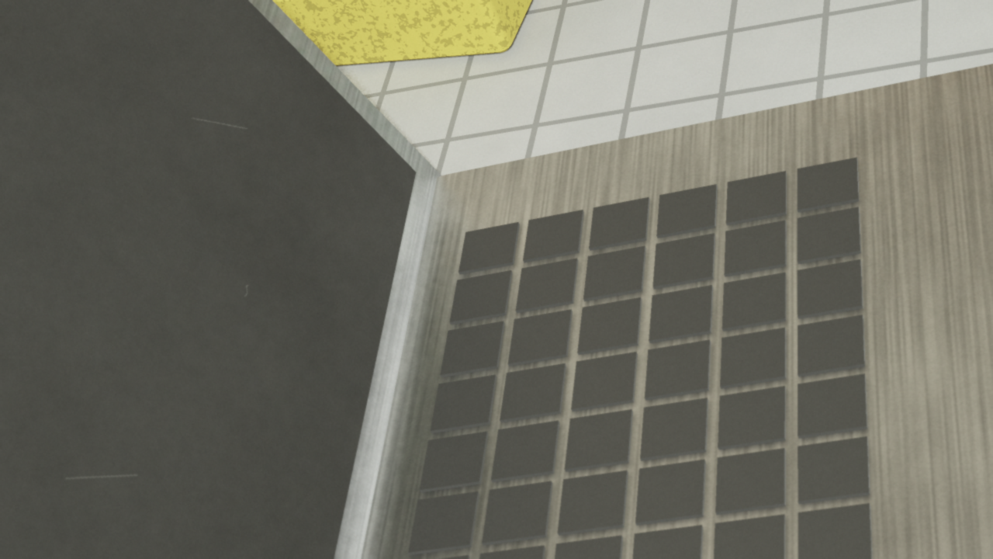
Estimate the distance from the camera to the point at (187, 93).
Estimated at 45.6 cm.

Which is at less depth: the point at (123, 123) or the point at (698, 82)?
The point at (123, 123), I think.

So how far away from us is the point at (315, 558) in this picture?
That's 43.0 cm.

How far is the point at (544, 509) from me, looking through this camera?
About 43.3 cm.

Work out how far the point at (187, 93) is from the point at (544, 509).
Estimated: 13.6 cm.

Can you tell how far the point at (316, 91) is from the camera?
Depth: 50.4 cm.

